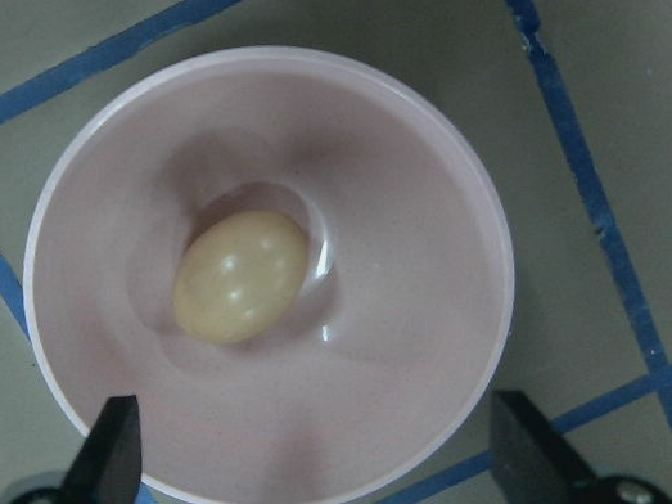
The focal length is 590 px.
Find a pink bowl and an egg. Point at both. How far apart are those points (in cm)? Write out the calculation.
Pink bowl: at (330, 404), depth ≈ 22.3 cm
Egg: at (242, 271), depth ≈ 21.2 cm
Difference in the image plane ≈ 6.1 cm
Depth difference = 22.3 − 21.2 = 1.1 cm
Total distance = √(difference in the image plane² + depth difference²) = √(6.1² + 1.1²) = 6.2 cm
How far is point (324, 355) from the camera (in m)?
0.237
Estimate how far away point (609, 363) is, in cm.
26.7
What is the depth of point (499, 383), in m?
0.267
